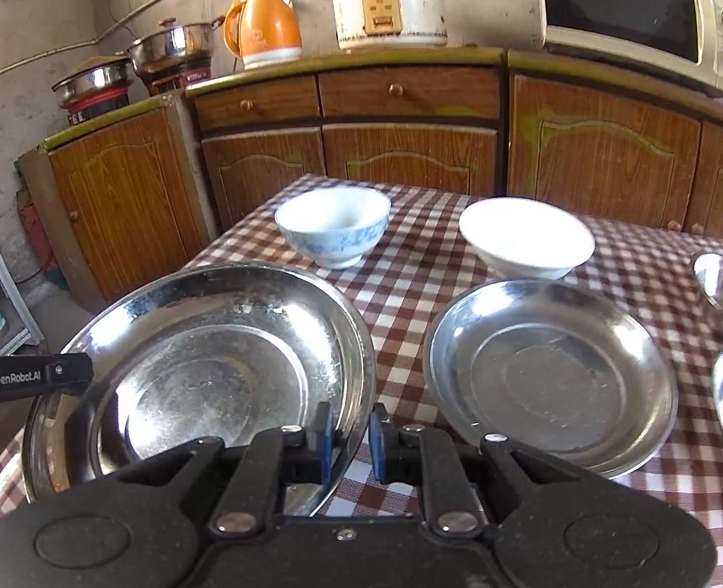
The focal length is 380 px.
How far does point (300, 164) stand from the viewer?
84.9cm

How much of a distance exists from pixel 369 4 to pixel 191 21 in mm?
1056

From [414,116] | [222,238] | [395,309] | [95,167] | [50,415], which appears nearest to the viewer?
[50,415]

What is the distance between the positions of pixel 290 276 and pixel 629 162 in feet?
2.196

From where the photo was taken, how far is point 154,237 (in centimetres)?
100.5

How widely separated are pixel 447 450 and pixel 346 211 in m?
0.415

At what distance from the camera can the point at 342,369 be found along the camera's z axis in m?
0.170

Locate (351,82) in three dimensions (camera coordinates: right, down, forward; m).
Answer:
(-0.016, -0.439, 0.698)

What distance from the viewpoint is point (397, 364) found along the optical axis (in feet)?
1.038

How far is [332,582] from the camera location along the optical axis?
0.136 ft

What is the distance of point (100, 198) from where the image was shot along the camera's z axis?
34.47 inches

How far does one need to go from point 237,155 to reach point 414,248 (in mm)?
661

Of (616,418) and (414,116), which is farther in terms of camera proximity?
(414,116)

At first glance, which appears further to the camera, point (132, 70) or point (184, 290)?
point (132, 70)

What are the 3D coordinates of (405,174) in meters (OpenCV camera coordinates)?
(0.094, -0.251, 0.768)

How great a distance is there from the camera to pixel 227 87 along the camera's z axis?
0.799 m

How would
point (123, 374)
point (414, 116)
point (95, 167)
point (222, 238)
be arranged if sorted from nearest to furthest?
1. point (123, 374)
2. point (222, 238)
3. point (414, 116)
4. point (95, 167)

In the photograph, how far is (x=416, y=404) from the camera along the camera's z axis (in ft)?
0.921

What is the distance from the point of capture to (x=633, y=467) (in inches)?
7.00

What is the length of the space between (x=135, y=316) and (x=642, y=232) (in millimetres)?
686

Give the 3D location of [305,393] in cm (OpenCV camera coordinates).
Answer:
(-2.8, 4.9, 18.0)

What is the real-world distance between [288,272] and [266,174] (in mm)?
771

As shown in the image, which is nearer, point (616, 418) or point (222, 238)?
point (616, 418)
